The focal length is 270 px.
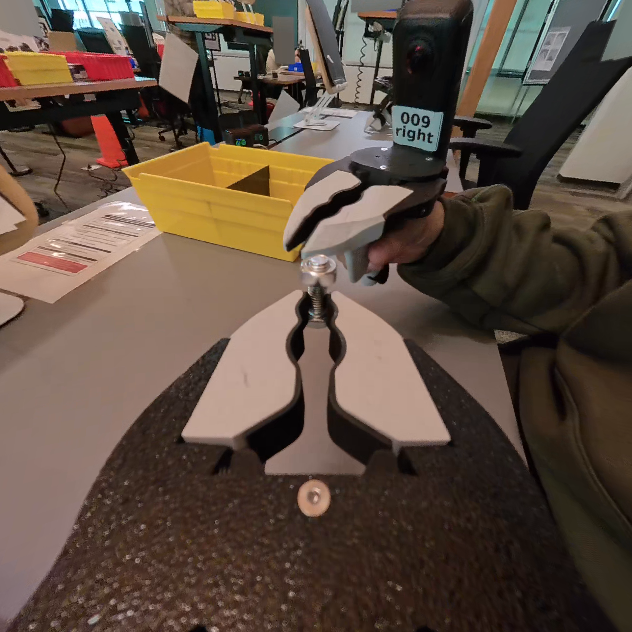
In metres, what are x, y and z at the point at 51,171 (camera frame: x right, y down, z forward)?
(-2.587, -1.410, 2.590)

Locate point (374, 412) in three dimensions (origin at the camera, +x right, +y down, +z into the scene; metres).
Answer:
(0.015, 0.025, 0.069)

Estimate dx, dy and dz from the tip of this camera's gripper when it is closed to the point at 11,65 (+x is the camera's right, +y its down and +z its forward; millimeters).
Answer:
(-1349, -1098, 1033)

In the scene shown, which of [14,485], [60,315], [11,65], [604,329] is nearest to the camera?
[14,485]

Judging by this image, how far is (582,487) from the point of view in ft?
0.599

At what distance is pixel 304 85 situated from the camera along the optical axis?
436.2 centimetres

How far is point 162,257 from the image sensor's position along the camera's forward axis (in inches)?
16.59

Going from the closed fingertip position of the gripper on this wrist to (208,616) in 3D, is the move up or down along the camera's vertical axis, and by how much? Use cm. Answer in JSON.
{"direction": "down", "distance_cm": 5.2}

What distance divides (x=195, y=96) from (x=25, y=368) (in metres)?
3.780

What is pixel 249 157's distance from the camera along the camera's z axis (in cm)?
53.2

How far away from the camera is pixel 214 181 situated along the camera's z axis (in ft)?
1.913

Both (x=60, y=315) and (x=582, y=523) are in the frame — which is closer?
(x=582, y=523)

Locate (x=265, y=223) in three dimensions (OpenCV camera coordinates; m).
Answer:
(-0.073, -0.134, 0.385)

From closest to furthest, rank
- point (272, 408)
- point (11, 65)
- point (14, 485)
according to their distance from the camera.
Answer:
point (272, 408) → point (14, 485) → point (11, 65)

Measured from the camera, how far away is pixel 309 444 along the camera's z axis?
0.756 feet

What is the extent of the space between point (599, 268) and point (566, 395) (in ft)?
0.469

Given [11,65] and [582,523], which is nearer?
[582,523]

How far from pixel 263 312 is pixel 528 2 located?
8.120m

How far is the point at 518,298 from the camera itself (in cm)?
28.0

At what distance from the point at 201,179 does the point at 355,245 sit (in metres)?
0.518

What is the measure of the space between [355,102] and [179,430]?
18.486ft

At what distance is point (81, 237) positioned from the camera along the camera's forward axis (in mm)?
453

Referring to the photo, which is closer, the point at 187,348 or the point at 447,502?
the point at 447,502

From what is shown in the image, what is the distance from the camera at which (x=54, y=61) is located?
131.1 centimetres

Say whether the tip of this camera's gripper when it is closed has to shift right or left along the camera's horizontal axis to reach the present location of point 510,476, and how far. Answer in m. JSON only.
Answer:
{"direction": "right", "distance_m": 0.041}

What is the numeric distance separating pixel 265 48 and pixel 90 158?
262.2cm

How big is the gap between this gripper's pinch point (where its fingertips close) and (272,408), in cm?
8.2
